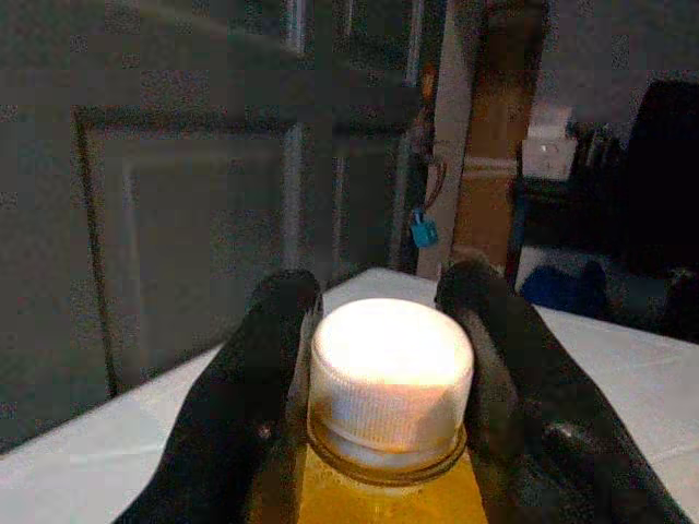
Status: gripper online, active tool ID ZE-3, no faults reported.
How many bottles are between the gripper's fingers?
There is one bottle between the fingers.
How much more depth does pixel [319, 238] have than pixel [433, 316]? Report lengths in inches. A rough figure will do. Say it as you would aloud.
twenty-one inches
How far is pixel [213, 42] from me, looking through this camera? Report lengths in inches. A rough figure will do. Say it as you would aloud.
sixteen inches
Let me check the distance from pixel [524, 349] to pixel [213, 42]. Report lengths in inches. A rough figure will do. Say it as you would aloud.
seventeen inches
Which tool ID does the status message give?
ZE-3
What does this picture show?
A black two-fingered gripper is around a capped bottle at a pale surface, with a dark panelled door and a dim room behind it.
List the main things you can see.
Gripper fingers, capped bottle, pale surface, panelled door, blue tag
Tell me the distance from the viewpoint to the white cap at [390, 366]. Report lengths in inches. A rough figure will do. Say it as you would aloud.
three inches
